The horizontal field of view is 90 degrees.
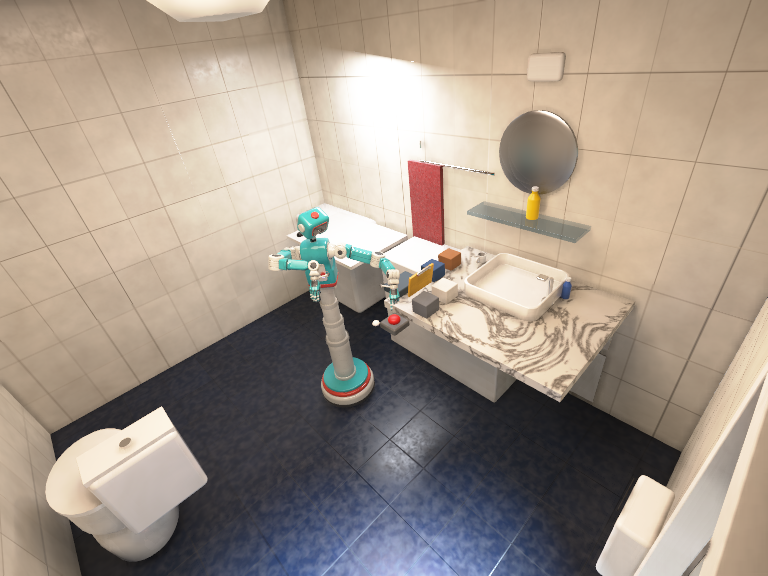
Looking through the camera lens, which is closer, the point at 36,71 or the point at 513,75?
the point at 513,75

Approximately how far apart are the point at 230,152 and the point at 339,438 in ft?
7.757

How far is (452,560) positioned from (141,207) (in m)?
3.013

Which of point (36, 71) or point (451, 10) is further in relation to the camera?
point (36, 71)

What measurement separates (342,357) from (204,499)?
118.9 cm

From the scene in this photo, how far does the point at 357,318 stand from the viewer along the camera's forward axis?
12.002 feet

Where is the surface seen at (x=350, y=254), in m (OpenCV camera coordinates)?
(-0.193, -0.193, 2.208)

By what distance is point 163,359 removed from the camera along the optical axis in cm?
330.8

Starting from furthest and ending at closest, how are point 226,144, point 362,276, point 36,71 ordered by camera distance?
point 362,276
point 226,144
point 36,71

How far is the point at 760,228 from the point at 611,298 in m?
0.682

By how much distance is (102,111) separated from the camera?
2467mm

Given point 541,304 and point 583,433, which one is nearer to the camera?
point 541,304

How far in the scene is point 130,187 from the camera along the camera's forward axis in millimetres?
2713

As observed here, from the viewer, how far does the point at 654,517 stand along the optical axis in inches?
40.31

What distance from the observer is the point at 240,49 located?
2893 millimetres

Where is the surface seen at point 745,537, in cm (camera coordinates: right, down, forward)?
(21.2, 14.6, 22.5)

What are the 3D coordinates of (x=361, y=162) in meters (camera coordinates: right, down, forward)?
(-0.186, -1.040, 3.182)

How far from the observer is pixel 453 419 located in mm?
2621

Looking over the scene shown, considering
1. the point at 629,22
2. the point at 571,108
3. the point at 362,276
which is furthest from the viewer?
the point at 362,276

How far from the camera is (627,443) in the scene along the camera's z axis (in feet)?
7.695

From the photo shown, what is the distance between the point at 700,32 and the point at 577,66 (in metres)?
0.444

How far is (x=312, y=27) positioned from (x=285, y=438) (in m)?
2.997

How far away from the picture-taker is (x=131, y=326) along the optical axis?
3.037 m
